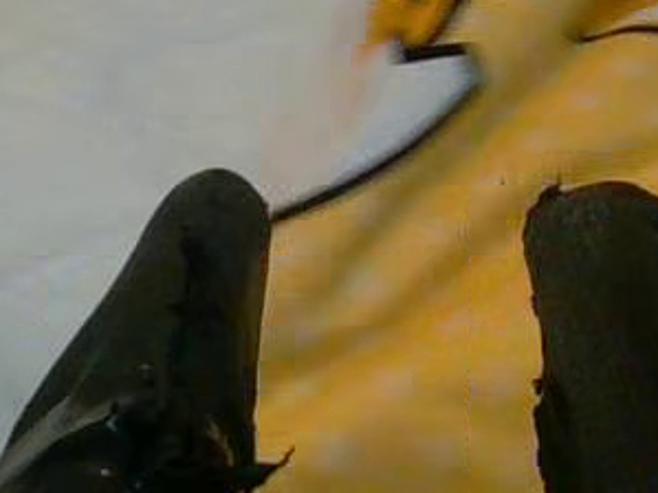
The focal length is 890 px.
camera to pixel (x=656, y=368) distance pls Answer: Around 70mm
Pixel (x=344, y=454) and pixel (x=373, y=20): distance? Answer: Around 192mm
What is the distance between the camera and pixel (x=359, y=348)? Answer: Around 281mm
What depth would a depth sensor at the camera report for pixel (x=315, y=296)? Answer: Around 289mm
